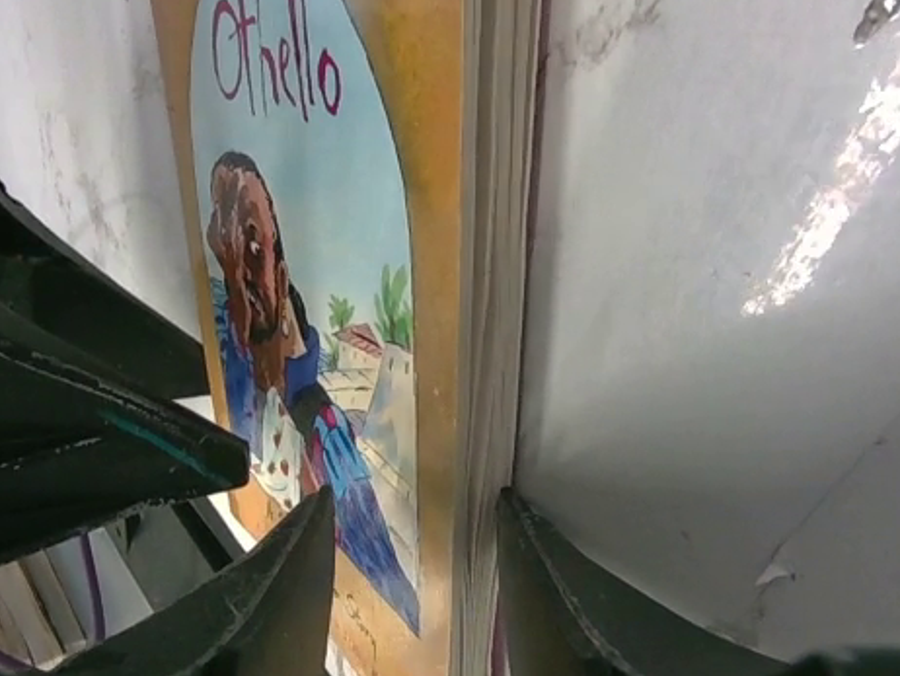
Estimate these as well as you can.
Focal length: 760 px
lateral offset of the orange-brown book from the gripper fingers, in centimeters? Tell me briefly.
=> 1.1 cm left, approximately.
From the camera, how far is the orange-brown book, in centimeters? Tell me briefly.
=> Roughly 12.8 cm.
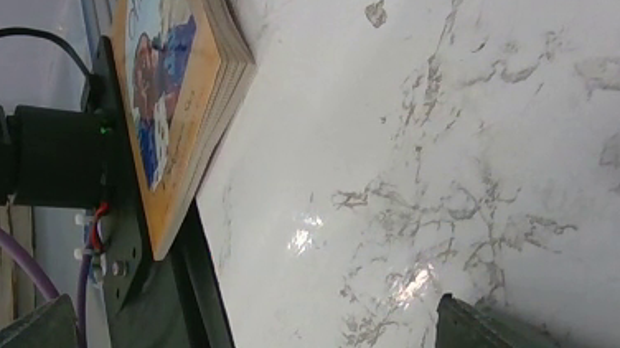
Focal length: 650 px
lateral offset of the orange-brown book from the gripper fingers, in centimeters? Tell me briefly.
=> 3.6 cm left, approximately.
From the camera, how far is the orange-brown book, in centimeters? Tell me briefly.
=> Roughly 30.6 cm.
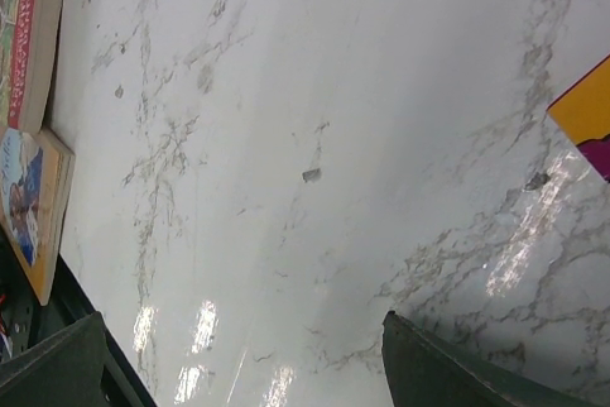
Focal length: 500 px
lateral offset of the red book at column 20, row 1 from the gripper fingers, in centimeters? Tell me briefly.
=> 17.8 cm left, approximately.
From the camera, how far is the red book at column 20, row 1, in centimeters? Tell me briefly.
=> Roughly 38.9 cm.
